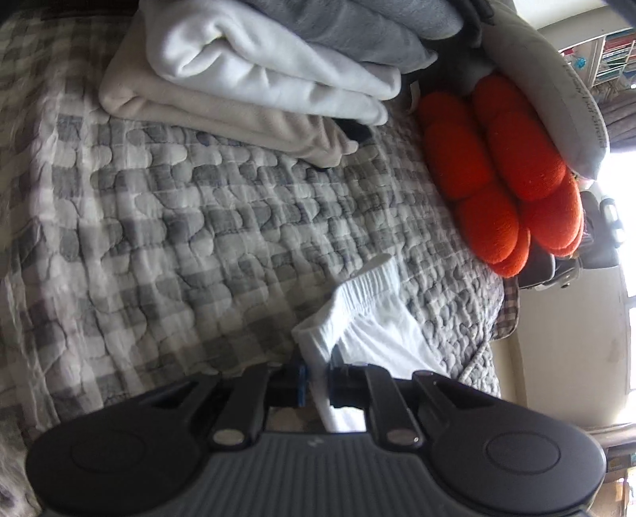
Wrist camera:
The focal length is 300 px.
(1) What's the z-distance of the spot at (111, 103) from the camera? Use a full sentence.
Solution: Relative to the camera, the spot at (111, 103) sits at a depth of 11.4 centimetres.
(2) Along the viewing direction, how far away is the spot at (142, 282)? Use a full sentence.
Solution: The spot at (142, 282) is at a depth of 12.2 centimetres.
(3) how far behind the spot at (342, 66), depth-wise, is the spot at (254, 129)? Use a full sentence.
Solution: The difference in camera distance, the spot at (254, 129) minus the spot at (342, 66), is 2.7 centimetres.
